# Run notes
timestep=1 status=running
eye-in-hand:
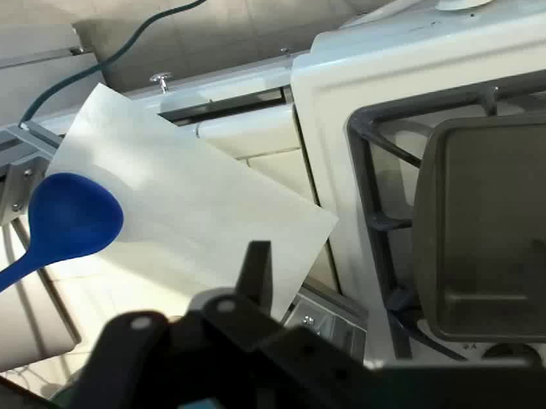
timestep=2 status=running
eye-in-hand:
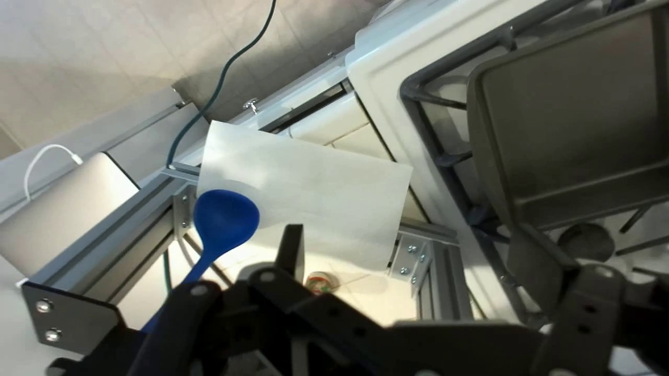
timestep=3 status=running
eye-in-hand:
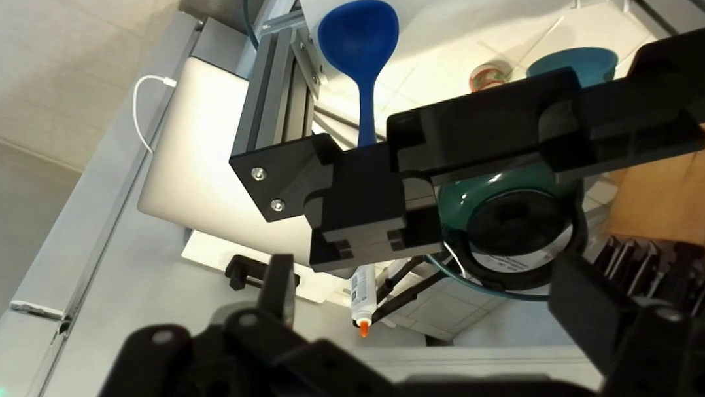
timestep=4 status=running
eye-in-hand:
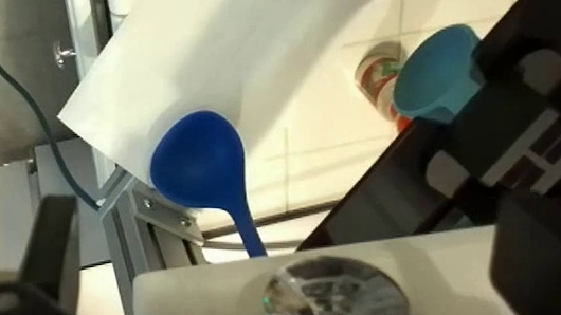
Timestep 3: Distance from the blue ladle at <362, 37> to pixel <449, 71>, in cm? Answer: 16 centimetres
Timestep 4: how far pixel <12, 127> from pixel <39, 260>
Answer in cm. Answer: 165 centimetres
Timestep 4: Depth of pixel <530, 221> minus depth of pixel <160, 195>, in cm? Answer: -54 centimetres
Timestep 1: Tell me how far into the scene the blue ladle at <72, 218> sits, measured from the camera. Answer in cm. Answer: 47 centimetres
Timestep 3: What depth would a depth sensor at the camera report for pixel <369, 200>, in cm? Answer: 33 centimetres
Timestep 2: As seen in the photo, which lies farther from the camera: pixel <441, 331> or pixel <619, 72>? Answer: pixel <619, 72>
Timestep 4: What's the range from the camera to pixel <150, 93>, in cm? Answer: 65 centimetres
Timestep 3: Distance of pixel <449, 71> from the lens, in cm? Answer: 63 centimetres
